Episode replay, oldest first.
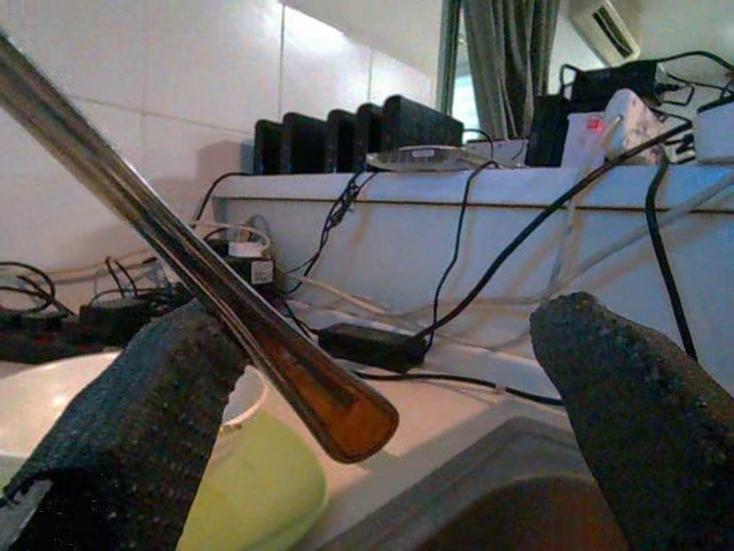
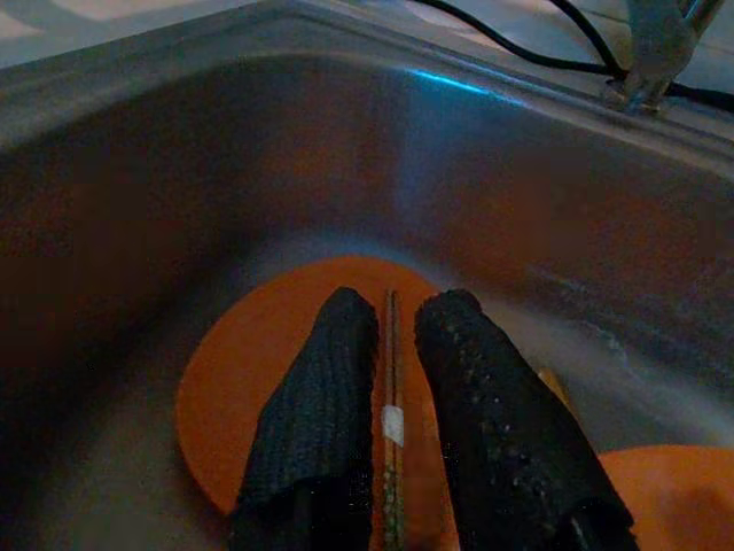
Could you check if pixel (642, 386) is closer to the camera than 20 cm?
No
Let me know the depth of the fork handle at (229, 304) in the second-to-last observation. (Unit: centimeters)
8.4 cm.
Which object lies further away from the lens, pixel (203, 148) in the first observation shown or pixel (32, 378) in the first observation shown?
Farther: pixel (203, 148) in the first observation shown
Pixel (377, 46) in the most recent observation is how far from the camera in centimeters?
Pixel (377, 46) in the most recent observation sits about 30.2 cm away.
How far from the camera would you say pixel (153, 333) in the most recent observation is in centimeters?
Approximately 26.0 cm.
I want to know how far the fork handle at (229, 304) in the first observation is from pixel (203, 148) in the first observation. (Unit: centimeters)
Somewhere around 83.1 cm.
